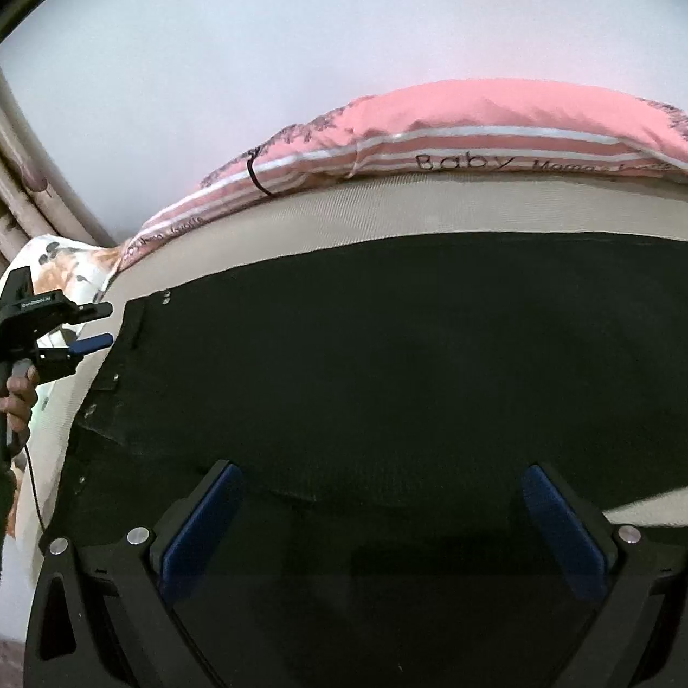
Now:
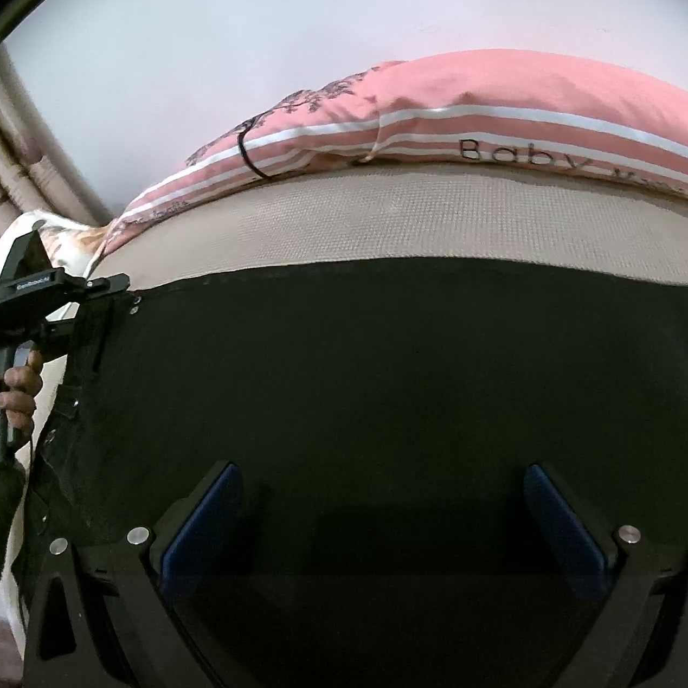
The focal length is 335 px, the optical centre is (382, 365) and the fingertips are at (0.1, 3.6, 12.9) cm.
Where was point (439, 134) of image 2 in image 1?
[401, 153]
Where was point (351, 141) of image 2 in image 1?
[336, 163]
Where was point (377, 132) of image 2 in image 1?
[356, 155]
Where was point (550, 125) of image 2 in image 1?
[480, 136]
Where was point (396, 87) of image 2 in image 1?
[367, 119]
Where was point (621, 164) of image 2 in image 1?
[537, 156]
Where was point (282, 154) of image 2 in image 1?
[284, 175]
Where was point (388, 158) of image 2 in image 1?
[366, 173]
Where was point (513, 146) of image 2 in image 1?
[455, 156]
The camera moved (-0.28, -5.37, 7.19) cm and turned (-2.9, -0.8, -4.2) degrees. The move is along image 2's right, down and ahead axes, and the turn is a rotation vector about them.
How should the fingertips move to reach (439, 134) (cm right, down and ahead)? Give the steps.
Match in image 1: (401, 153)
Lens distortion: too large to triangulate
Depth ~ 19.0 cm
Right of the camera ~ 4.0 cm
Down from the camera ~ -16.1 cm
Offset = (right, down, depth) - fingertips = (4.0, -16.1, 19.0) - (0.1, 3.6, 12.9) = (3.9, -19.7, 6.1) cm
Between the fingers? no
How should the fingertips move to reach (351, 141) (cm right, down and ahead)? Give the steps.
Match in image 1: (336, 163)
Lens distortion: too large to triangulate
Depth ~ 21.4 cm
Right of the camera ~ -2.4 cm
Down from the camera ~ -17.3 cm
Offset = (right, down, depth) - fingertips = (-2.4, -17.3, 21.4) - (0.1, 3.6, 12.9) = (-2.5, -20.9, 8.5) cm
Between the fingers? no
